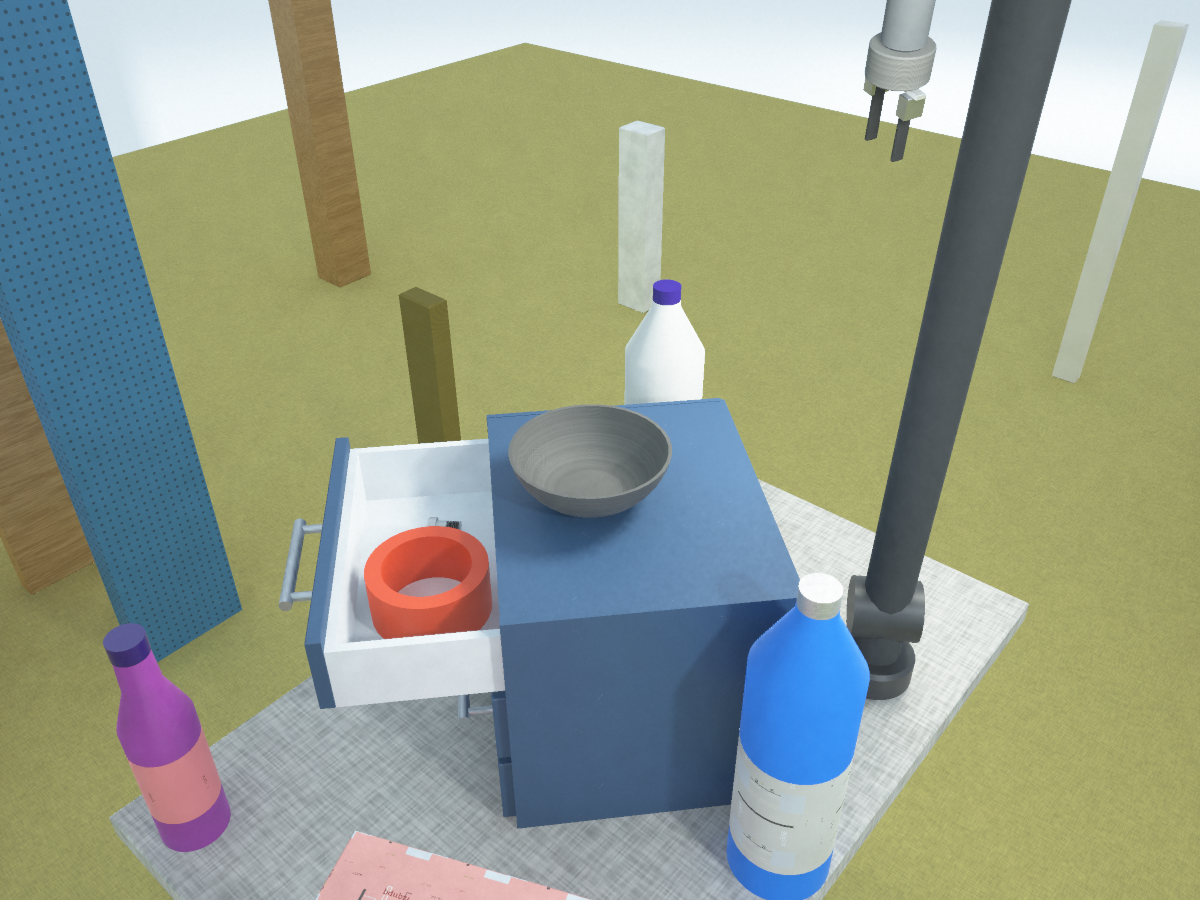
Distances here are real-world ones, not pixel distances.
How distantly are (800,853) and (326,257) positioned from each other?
3257mm

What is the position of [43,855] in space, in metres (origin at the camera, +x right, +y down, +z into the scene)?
(-1.005, 0.733, 1.838)

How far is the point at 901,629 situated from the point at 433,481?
47.2 centimetres

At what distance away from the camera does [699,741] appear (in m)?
0.860

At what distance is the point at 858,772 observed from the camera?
944 mm

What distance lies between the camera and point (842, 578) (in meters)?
1.160

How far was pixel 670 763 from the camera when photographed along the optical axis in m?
0.872

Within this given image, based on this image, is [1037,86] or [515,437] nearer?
[1037,86]

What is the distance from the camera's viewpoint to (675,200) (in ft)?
14.387

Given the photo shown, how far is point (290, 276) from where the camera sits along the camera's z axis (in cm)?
379.4

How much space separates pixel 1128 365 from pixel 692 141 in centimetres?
250.0

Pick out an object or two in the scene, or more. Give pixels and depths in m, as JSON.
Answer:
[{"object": "bottle", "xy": [165, 746], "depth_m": 0.807}, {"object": "bowl", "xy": [590, 458], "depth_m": 0.914}]

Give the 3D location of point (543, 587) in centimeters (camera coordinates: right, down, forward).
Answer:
(-4.4, 10.6, 78.8)

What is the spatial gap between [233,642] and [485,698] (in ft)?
4.733

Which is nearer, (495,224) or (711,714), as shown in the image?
(711,714)

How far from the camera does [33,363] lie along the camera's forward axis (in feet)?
5.784

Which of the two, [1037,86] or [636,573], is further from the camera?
[636,573]

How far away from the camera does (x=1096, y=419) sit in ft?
9.766
